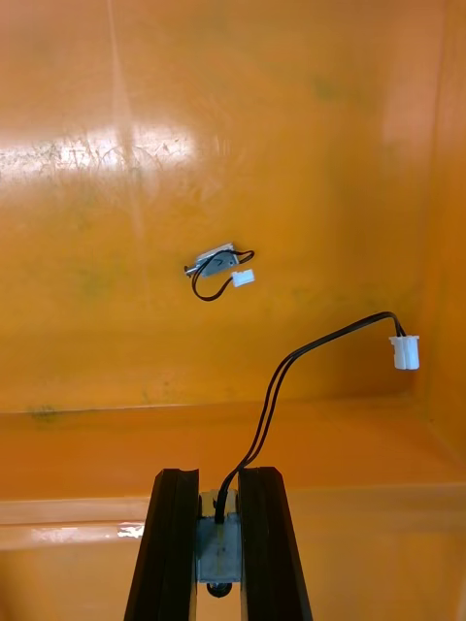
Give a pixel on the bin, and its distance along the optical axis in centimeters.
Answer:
(292, 117), 18.4 centimeters

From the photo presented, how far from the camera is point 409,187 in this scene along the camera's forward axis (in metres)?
0.193

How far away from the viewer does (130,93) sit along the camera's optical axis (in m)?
0.182

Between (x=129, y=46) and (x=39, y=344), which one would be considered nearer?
(x=129, y=46)

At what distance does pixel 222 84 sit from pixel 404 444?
7.86 inches

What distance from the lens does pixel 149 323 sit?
21.9cm

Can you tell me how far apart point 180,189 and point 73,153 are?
5.6 cm

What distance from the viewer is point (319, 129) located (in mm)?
185

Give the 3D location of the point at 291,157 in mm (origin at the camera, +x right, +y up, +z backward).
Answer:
(34, 72, -190)

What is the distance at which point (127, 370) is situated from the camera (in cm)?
22.8

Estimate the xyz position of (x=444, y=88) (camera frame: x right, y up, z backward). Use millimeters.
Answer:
(103, 100, -177)

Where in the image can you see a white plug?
(404, 351)

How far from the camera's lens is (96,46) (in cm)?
17.6

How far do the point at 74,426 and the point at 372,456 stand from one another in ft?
0.550

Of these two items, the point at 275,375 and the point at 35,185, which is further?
the point at 275,375

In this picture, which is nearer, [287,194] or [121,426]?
[287,194]

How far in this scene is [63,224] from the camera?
20.2 cm

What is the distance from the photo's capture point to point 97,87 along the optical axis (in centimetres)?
18.1

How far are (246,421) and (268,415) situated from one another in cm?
1.4
